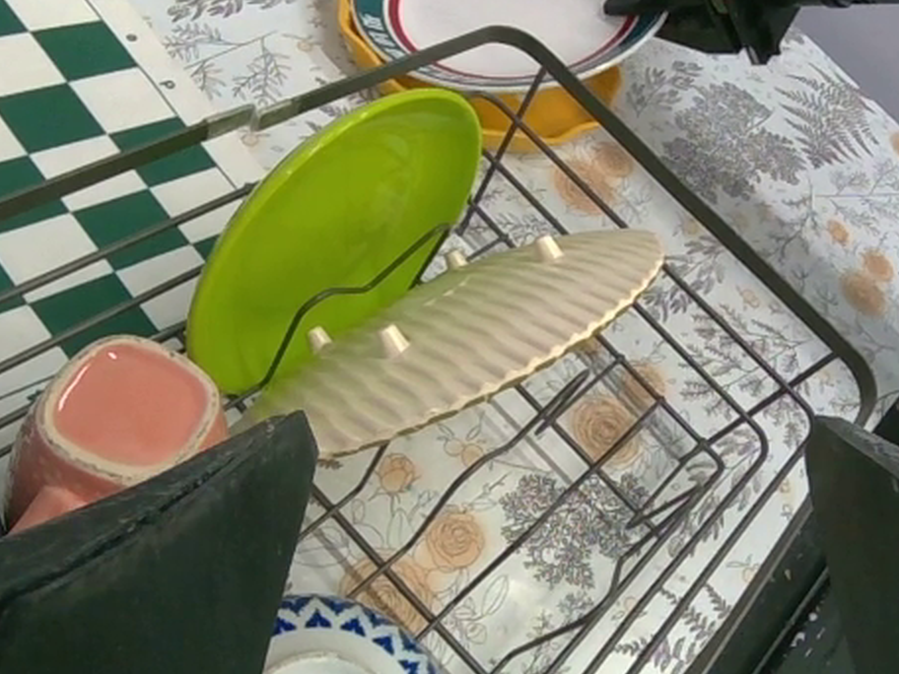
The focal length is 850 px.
If this photo were printed on thin paper and viewed from the printed side, on which side would the pink mug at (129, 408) be: left or right?
Answer:
left
Which side of the image, right or left, is farther from the pink mug?
Answer:
right
